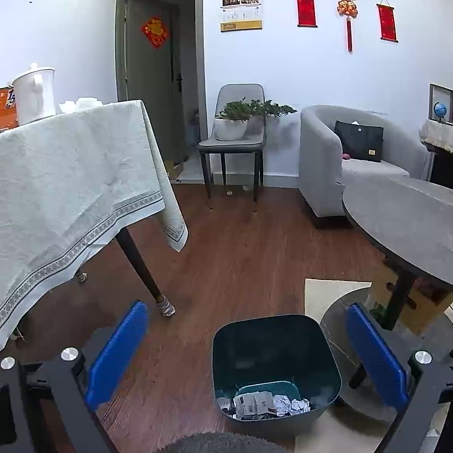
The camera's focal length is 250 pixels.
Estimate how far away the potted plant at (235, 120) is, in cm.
155.6
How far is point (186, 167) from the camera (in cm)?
260.4
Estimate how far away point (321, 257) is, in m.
1.148
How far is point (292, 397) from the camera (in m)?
0.570
